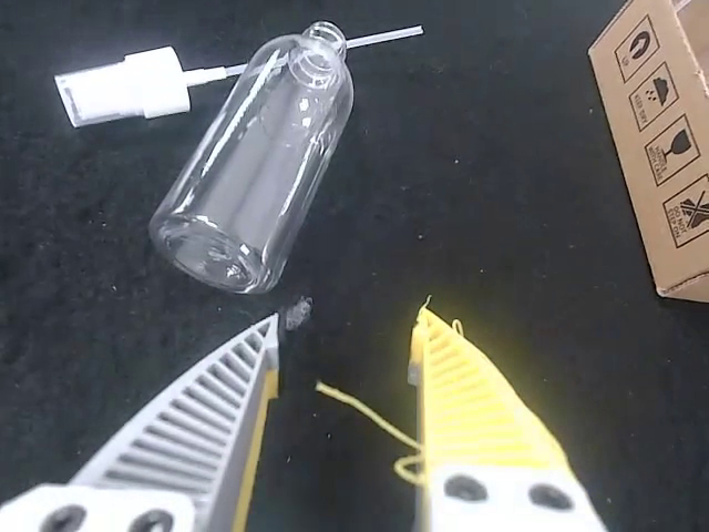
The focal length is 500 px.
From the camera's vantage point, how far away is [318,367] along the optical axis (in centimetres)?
18.2

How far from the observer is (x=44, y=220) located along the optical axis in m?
0.183

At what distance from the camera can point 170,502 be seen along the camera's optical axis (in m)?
0.071

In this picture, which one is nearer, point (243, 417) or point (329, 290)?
point (243, 417)

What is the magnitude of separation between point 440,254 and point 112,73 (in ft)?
0.507

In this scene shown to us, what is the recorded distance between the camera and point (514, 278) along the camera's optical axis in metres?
0.220

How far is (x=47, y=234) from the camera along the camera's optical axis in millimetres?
181

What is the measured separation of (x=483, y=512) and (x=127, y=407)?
0.126 meters

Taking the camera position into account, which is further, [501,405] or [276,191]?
[276,191]

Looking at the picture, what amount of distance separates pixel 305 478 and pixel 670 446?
14.6 centimetres

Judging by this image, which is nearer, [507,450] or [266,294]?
[507,450]

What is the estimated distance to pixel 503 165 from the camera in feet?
0.821

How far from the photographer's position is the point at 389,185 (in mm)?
228

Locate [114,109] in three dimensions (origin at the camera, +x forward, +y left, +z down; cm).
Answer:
(20.7, 9.3, -6.1)

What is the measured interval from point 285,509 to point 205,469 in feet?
0.283

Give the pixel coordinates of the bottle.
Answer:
(258, 165)

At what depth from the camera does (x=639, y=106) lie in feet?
0.850

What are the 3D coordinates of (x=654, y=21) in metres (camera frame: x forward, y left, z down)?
(0.255, -0.158, -0.120)
